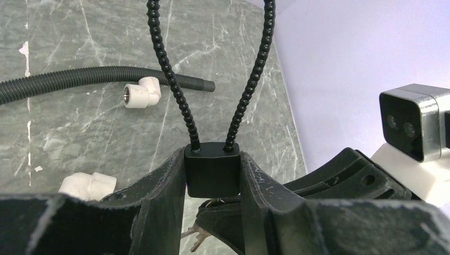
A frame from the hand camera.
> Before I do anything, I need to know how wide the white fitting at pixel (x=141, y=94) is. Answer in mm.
The span of the white fitting at pixel (x=141, y=94) from edge to edge is 57 mm.
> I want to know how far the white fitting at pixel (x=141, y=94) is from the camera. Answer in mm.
The white fitting at pixel (x=141, y=94) appears at a camera distance of 358 mm.
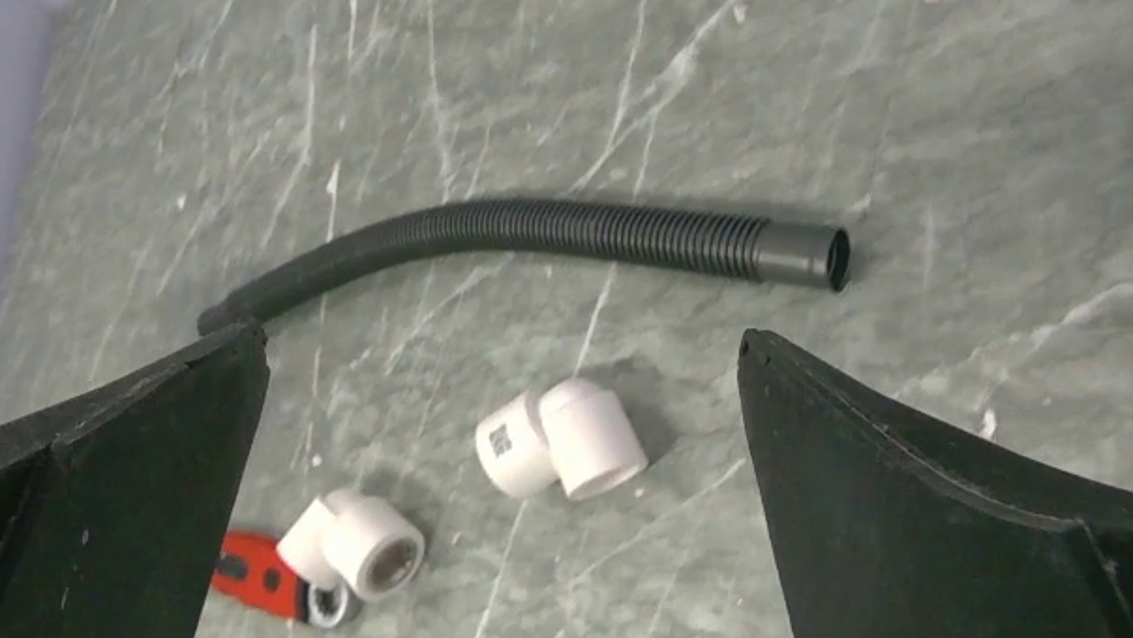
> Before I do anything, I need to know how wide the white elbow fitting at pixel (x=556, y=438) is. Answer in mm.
The span of the white elbow fitting at pixel (x=556, y=438) from edge to edge is 60 mm.
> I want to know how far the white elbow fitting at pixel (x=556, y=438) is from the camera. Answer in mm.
The white elbow fitting at pixel (x=556, y=438) appears at a camera distance of 313 mm.
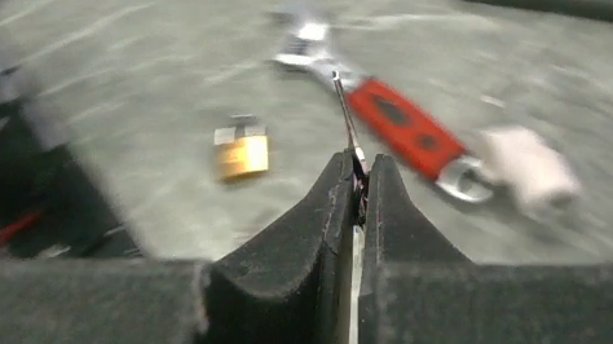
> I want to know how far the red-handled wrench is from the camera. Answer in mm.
The red-handled wrench appears at a camera distance of 394 mm.
